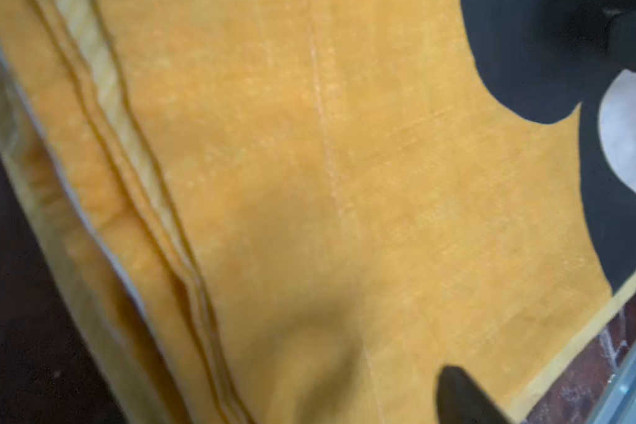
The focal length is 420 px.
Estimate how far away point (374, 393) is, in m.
0.117
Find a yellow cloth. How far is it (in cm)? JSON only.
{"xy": [309, 226], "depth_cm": 10.2}
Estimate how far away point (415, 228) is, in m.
0.124
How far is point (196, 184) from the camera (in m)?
0.085
